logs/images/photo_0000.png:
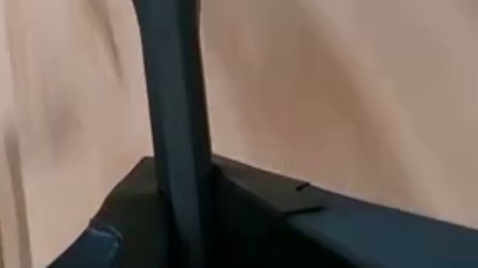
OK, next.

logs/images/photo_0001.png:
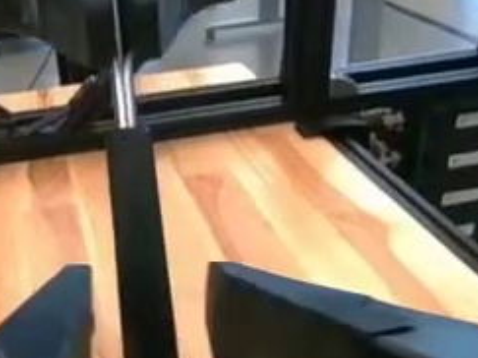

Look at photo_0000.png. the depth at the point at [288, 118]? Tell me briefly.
Approximately 23.4 cm.
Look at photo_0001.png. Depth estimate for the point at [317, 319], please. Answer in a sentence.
It's 7.7 cm away.
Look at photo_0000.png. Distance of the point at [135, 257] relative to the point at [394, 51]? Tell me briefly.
Roughly 18.9 cm.
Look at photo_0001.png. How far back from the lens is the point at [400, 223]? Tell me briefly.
47.2 cm from the camera.
